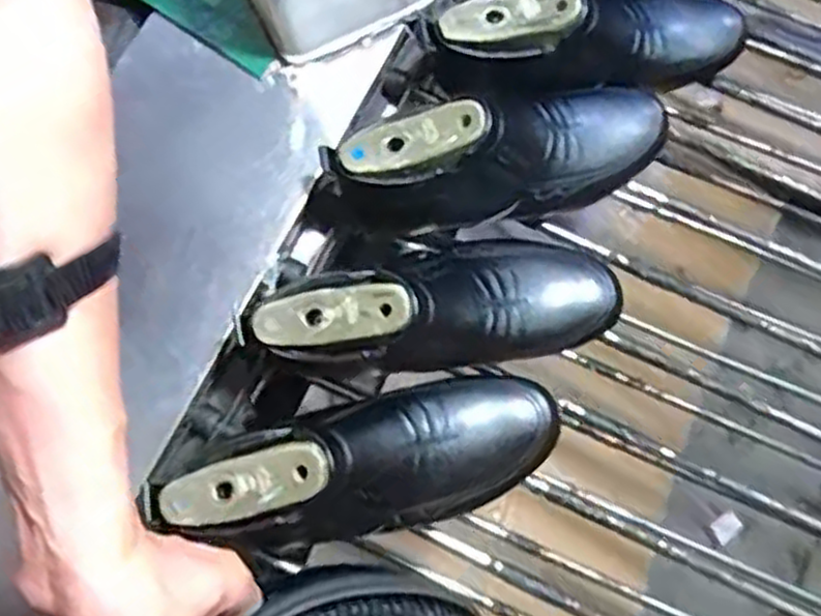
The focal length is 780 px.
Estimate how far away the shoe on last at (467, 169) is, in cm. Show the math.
Edge pixels: (317, 191), (665, 143)
Actual size ≈ 27.7 cm
Size in pixels = √((665 − 317)² + (191 − 143)²) = 351 px
Depth = focal length × actual size / size in pixels = 780 × 27.7 / 351 = 61.6 cm
